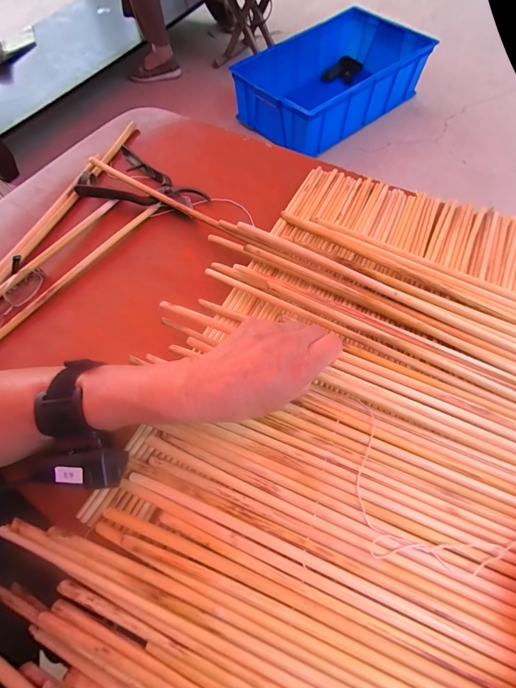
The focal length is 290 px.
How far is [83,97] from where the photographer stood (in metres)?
1.196

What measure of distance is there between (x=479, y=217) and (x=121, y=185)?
0.533m

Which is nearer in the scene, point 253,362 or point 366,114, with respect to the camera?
point 253,362

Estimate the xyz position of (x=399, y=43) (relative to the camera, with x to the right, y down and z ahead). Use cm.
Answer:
(57.4, -121.5, 115.7)

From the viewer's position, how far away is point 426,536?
0.233 metres

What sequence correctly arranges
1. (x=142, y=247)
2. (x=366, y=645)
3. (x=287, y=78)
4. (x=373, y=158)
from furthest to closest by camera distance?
(x=287, y=78)
(x=373, y=158)
(x=142, y=247)
(x=366, y=645)

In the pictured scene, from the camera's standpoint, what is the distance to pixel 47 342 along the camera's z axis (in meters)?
0.349

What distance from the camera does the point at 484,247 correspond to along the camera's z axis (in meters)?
0.366

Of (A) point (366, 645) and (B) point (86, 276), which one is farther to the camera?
(B) point (86, 276)

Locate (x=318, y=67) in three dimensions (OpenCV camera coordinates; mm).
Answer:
(282, -1289, 1333)

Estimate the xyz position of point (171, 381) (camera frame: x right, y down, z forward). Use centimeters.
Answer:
(-6.6, 2.9, 22.0)

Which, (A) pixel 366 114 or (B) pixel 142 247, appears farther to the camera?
(A) pixel 366 114

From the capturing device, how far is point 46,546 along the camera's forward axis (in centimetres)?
23.4

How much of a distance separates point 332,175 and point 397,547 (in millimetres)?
469

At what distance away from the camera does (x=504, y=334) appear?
1.008 ft

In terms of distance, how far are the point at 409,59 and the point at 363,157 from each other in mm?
376

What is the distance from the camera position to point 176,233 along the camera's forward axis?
0.418m

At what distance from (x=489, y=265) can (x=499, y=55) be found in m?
1.695

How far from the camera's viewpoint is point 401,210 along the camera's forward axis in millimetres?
404

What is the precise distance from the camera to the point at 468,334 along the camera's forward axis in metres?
0.310

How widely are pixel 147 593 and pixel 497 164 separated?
1.475 meters

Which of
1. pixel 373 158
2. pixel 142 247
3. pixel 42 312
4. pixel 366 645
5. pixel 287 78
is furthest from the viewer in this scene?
pixel 287 78

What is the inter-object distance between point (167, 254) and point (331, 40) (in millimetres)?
1544
